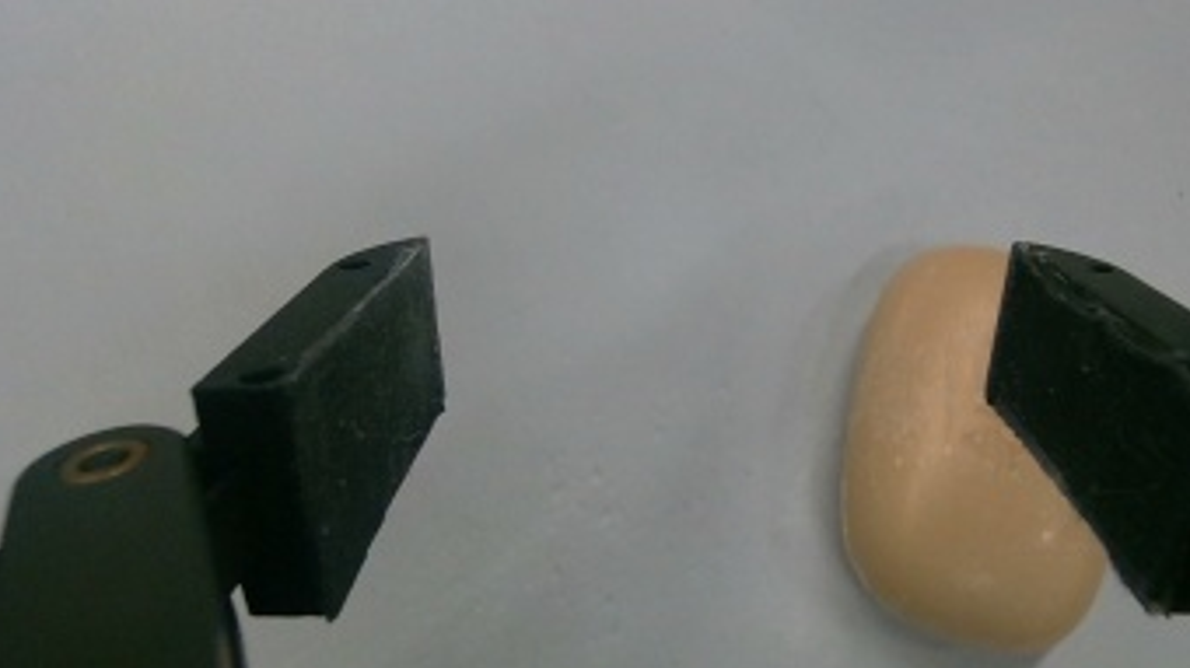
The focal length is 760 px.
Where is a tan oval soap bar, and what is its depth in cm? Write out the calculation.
Pixel: (971, 540)
Edges: (887, 289), (1007, 647)
Size in pixels = √((1007 - 887)² + (647 - 289)²) = 378 px
Actual size ≈ 8.0 cm
Distance from the camera = focal length · actual size / size in pixels = 760 · 8.0 / 378 = 16.1 cm
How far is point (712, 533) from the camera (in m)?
0.17
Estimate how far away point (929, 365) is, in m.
0.17
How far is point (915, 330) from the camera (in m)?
0.17
